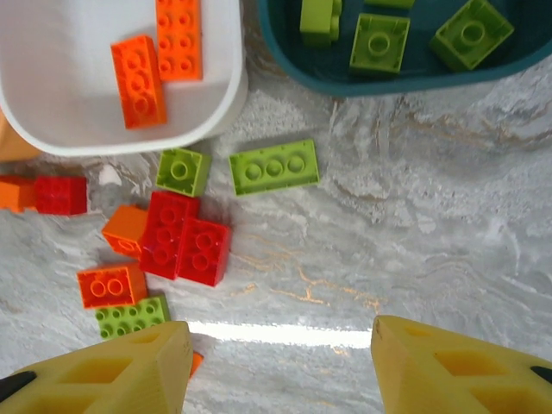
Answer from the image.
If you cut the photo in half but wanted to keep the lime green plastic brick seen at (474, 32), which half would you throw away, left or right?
Left
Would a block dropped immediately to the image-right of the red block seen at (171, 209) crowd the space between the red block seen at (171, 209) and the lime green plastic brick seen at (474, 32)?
Yes
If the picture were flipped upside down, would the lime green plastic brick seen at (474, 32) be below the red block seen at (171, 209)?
Yes
